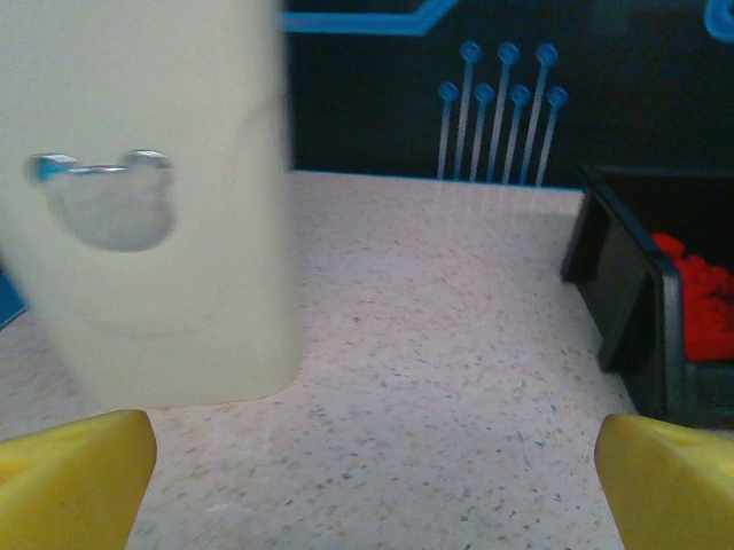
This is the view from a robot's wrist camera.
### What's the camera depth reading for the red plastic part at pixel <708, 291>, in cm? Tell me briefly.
Roughly 27.9 cm.

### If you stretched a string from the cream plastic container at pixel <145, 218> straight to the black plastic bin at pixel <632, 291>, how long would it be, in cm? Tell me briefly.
Around 22.8 cm.

